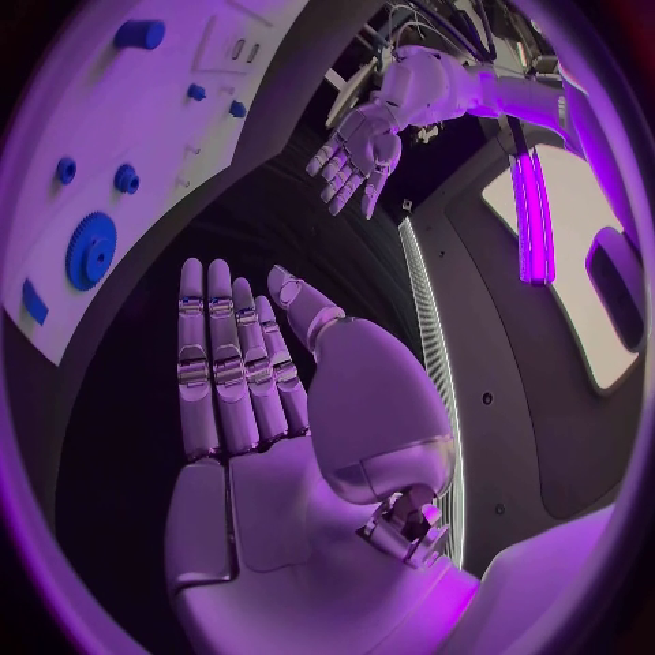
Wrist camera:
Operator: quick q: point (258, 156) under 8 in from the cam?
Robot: no
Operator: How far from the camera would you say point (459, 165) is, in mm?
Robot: about 1914 mm
